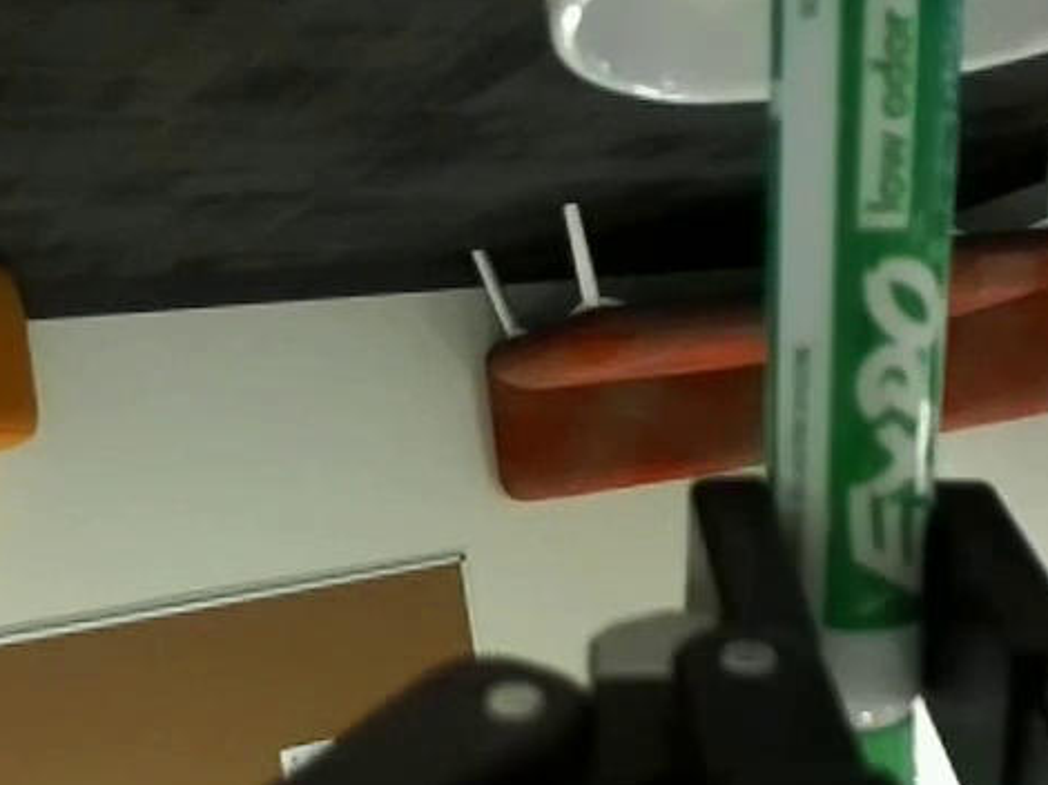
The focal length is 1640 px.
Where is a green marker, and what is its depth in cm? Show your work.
Pixel: (866, 275)
Endpoints: (770, 292), (946, 301)
Size in pixels = √((946 − 770)² + (301 − 292)²) = 176 px
Real size ≈ 1.6 cm
Distance = focal length × real size ÷ size in pixels = 1640 × 1.6 ÷ 176 = 14.9 cm
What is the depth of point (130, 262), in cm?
407.8
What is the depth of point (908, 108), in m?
0.14
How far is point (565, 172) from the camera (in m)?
3.88
